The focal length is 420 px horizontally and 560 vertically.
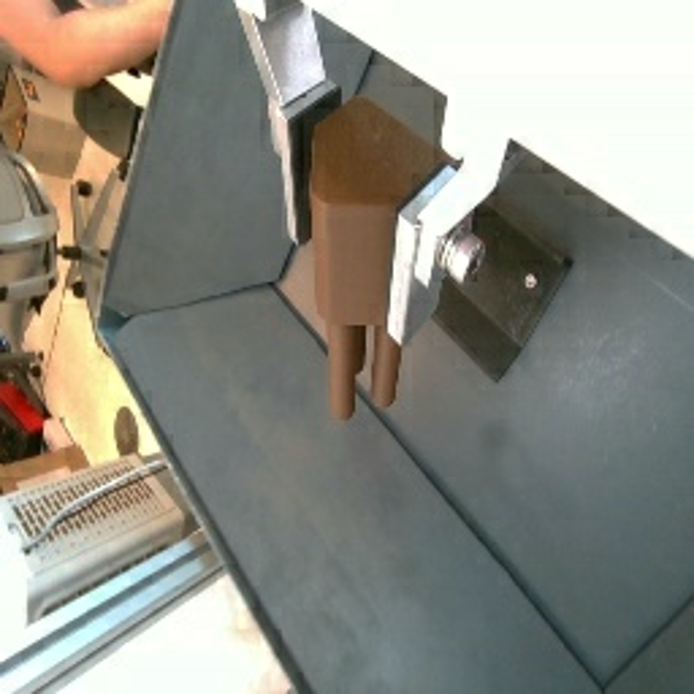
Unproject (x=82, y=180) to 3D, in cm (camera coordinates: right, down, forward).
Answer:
(-138.4, -67.5, 226.1)

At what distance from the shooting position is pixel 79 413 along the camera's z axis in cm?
249.1

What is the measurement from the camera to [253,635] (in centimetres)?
50.7

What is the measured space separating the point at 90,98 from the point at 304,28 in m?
0.910

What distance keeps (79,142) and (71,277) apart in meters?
0.572

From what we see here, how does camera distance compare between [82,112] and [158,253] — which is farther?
[82,112]

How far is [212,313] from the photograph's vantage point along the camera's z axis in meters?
0.580

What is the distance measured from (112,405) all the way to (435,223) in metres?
2.513

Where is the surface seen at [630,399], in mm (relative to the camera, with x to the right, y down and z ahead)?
(260, 36, 375)

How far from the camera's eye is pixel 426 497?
46.6 centimetres

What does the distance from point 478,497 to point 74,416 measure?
8.920 ft

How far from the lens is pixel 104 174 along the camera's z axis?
214.3 centimetres

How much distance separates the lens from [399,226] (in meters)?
0.114

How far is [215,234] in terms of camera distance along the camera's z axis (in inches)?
21.83

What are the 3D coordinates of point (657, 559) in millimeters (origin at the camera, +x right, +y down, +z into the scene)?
(280, 141, 369)

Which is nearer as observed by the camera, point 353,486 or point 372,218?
point 372,218

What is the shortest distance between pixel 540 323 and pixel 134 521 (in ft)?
4.322

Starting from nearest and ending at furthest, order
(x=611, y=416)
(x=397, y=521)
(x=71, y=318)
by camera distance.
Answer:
(x=611, y=416)
(x=397, y=521)
(x=71, y=318)

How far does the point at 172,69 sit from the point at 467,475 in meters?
0.479

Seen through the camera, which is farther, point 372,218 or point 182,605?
point 182,605

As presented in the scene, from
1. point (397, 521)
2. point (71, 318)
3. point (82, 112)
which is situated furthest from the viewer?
point (71, 318)

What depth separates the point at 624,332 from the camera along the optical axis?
0.374 m

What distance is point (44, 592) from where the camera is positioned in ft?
3.549
